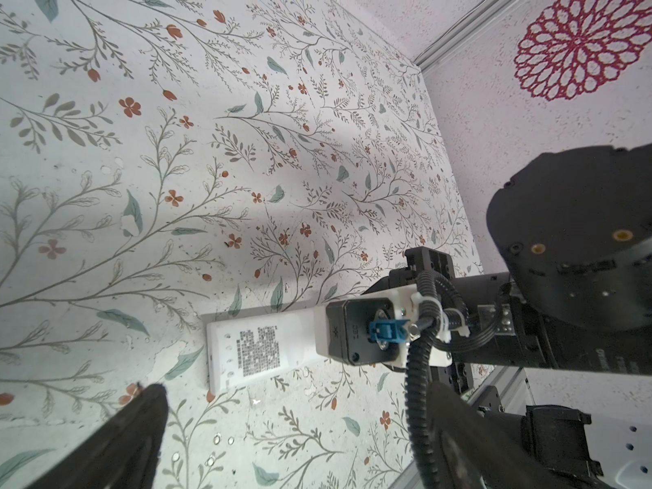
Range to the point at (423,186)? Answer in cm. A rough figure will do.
approx. 58 cm
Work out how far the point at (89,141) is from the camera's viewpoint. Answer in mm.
approx. 186 mm
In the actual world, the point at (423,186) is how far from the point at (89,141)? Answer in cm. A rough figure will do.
approx. 55 cm
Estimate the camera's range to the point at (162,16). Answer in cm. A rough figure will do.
approx. 26 cm
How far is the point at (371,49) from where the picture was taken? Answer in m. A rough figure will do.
approx. 0.58 m
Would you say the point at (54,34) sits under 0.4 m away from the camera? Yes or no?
yes
